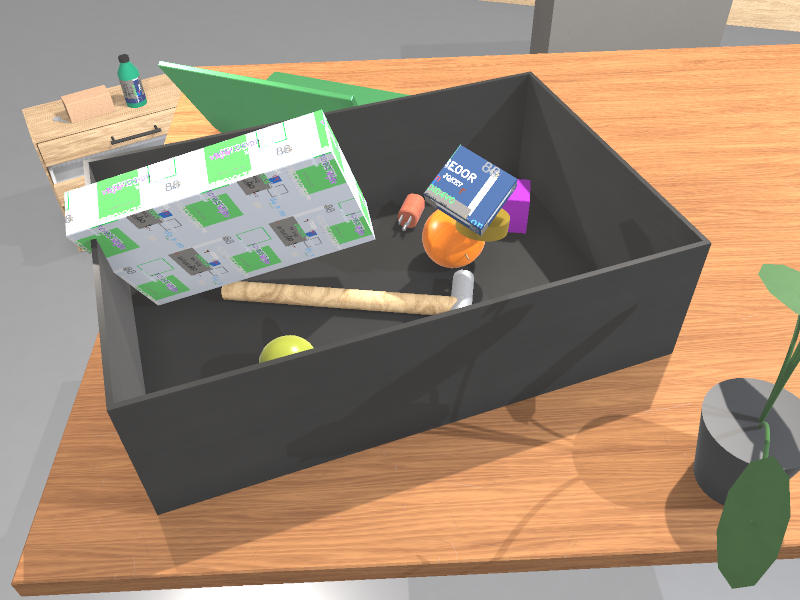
Prompt: Guess how far the block @ <518, 207> is from the lens. A rough figure will do.
Response: 100 cm

Prompt: What distance is the box @ <224, 211> from the camera at? A rough figure will do.
Response: 79 cm

Prompt: The surface at <425, 213> vs the hammer @ <355, 296>: is the first one farther from the camera?
Response: yes

Prompt: What's the z-distance of the surface at <581, 169> from the camera? A rough figure will do.
Response: 95 cm

